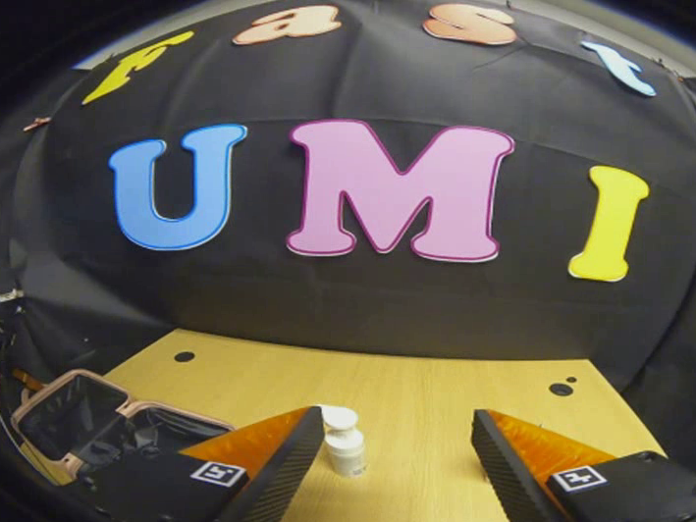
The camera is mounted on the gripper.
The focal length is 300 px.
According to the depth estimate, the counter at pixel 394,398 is 50.3 cm from the camera.
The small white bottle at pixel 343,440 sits 26.3 cm from the camera.
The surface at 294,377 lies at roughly 57.3 cm from the camera.
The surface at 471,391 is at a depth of 51.2 cm.
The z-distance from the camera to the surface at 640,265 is 44.1 cm.
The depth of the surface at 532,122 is 42.2 cm.
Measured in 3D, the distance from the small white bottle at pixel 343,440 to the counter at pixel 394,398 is 27.0 cm.
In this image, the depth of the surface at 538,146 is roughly 43.7 cm.
